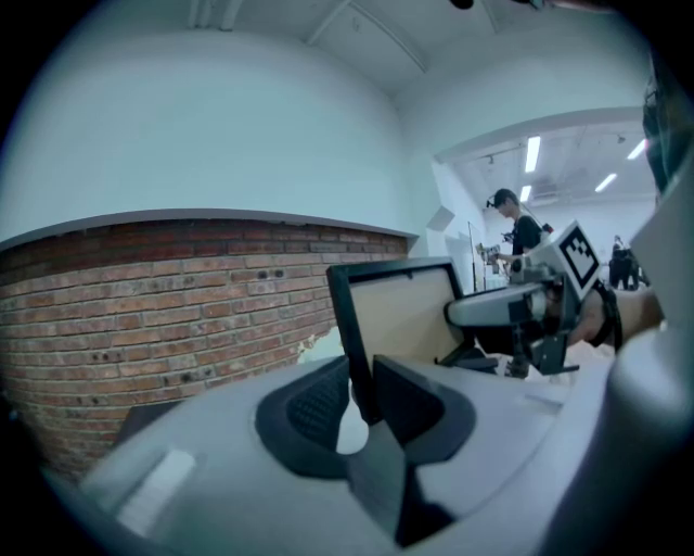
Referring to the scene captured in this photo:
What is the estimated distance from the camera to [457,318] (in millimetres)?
144

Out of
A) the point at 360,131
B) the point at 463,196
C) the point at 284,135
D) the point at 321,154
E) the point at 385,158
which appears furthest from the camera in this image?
the point at 463,196

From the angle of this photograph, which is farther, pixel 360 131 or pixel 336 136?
pixel 360 131

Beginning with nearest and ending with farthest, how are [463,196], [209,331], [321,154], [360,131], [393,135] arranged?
[209,331] < [321,154] < [360,131] < [393,135] < [463,196]

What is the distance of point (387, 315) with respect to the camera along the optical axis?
12.3cm

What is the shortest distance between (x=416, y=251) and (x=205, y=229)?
1.39 m

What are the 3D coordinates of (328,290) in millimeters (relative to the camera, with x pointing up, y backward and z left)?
(-74, -853, 133)

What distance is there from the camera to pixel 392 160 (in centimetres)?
110.7

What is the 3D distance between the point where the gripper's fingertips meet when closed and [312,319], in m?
0.72

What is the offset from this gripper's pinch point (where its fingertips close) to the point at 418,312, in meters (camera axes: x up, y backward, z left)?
(0.023, -0.023, -0.048)

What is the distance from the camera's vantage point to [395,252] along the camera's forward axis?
126.3 cm

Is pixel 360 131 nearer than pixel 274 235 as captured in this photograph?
No

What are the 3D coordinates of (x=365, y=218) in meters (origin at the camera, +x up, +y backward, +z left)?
(0.318, -0.868, -0.070)

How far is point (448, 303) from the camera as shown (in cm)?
15.5

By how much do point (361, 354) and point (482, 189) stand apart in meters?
5.06

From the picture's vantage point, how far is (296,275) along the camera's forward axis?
2.440 feet

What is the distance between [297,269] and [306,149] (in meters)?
0.58

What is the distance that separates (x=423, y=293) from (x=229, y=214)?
0.67m

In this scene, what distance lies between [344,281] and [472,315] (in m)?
0.13

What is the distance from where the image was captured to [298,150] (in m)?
0.62

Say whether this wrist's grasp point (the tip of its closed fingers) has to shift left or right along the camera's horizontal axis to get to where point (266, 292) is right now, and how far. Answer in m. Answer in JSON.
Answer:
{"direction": "left", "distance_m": 0.381}

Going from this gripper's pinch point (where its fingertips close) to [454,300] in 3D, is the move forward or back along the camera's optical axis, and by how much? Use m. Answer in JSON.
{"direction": "forward", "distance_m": 0.055}

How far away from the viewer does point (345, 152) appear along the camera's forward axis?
2.619ft

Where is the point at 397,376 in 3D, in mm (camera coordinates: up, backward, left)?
(-56, -82, -25)

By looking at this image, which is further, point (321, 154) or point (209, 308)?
point (321, 154)

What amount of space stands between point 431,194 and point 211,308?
1.52m

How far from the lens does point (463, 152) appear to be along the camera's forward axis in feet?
3.54
